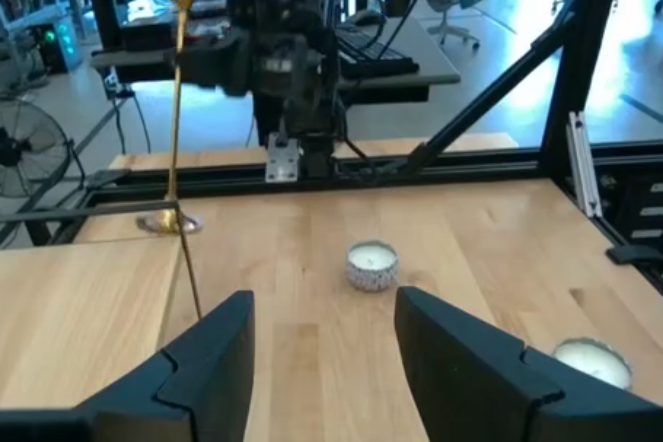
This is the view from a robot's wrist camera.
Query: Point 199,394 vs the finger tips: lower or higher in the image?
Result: lower
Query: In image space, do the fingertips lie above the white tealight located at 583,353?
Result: yes
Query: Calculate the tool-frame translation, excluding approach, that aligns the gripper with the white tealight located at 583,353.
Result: 257mm to the right and 193mm down
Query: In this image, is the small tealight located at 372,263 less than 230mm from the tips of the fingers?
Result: no
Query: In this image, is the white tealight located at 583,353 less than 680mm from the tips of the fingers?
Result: yes
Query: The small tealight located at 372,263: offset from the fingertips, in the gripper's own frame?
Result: 96mm to the right, 172mm down and 395mm forward
